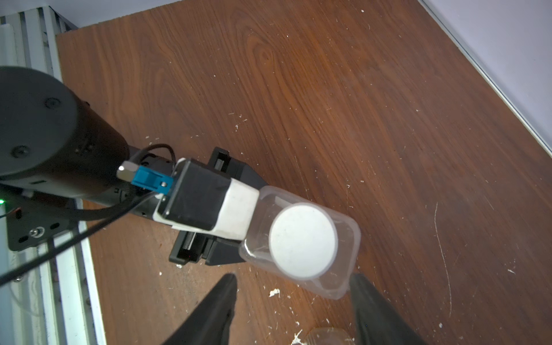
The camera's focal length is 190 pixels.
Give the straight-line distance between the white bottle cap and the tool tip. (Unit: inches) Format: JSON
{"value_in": 1.1}
